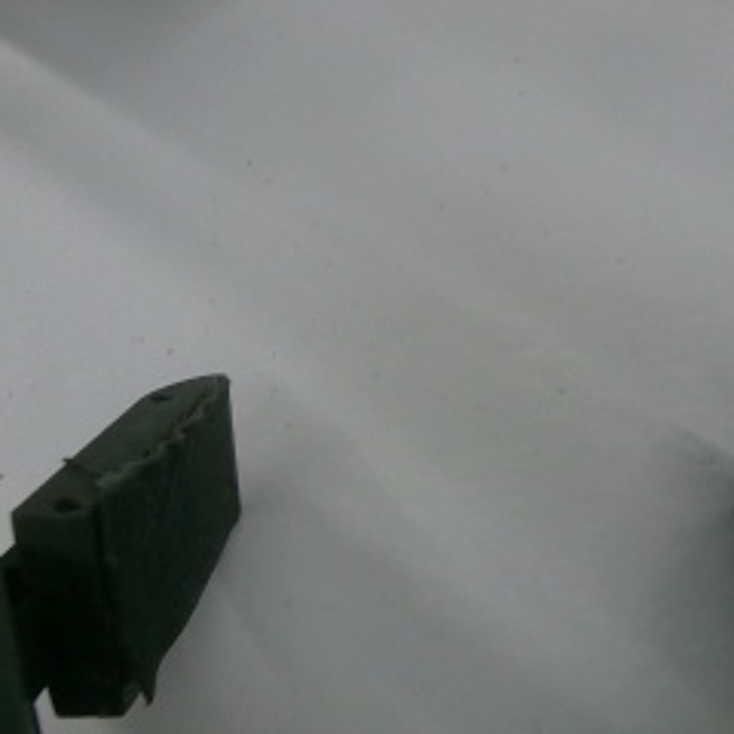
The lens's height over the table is 10.4 centimeters.
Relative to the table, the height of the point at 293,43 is 0.0 centimeters.
